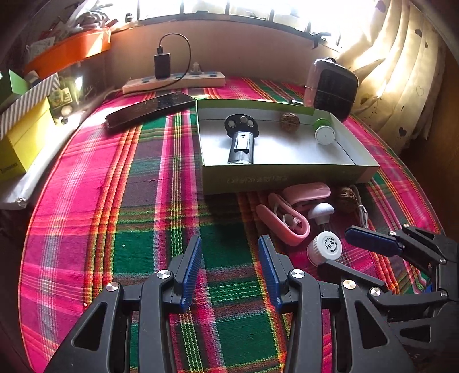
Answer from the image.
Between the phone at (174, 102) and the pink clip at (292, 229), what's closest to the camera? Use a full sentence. Of the phone at (174, 102) and the pink clip at (292, 229), the lower depth value goes to the pink clip.
